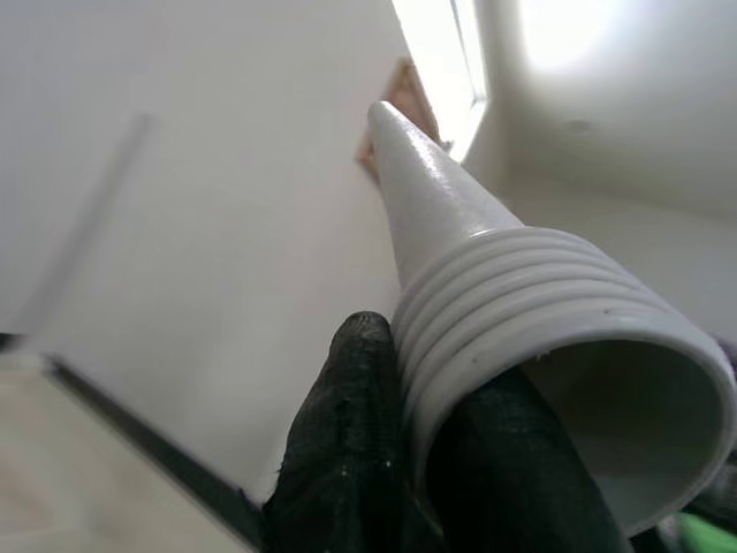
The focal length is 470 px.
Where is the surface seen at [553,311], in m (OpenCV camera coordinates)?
(0.023, 0.004, 0.060)

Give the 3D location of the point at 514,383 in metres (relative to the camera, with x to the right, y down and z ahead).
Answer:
(0.018, 0.013, 0.061)

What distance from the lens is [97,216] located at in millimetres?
796

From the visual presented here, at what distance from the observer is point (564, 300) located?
0.202 feet

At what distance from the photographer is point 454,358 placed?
0.063m

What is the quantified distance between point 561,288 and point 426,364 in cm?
2.1

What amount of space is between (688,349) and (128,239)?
3.030ft

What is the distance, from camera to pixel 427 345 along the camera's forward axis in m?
0.068

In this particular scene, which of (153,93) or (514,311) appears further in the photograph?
(153,93)

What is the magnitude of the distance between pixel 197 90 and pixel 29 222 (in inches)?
13.96

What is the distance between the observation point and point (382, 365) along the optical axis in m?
0.067

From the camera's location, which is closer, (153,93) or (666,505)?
(666,505)

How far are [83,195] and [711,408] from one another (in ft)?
2.957

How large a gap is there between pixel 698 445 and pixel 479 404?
0.037 metres

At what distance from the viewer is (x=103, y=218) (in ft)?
2.632

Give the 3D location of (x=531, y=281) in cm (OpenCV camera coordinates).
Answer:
(2.2, 0.0, 6.6)

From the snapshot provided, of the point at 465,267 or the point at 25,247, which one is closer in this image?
the point at 465,267

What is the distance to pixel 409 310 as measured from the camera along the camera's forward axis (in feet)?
0.251

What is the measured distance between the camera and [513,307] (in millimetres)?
63

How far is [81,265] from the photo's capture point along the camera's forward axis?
2.629ft
